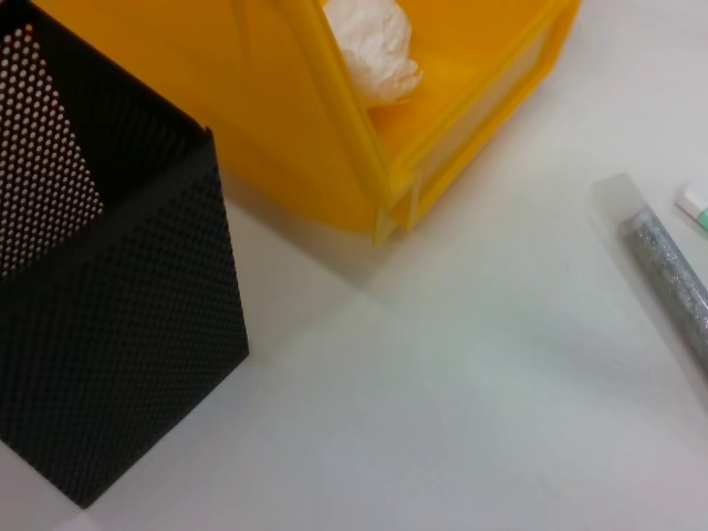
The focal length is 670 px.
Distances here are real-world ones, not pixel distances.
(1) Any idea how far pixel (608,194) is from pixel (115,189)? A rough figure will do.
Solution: Looks like 8 inches.
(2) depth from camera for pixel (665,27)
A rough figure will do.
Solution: The camera is 14 inches from pixel (665,27).
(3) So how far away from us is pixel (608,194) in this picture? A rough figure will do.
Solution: Roughly 11 inches.
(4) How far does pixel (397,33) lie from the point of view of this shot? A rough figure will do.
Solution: I'd say 11 inches.
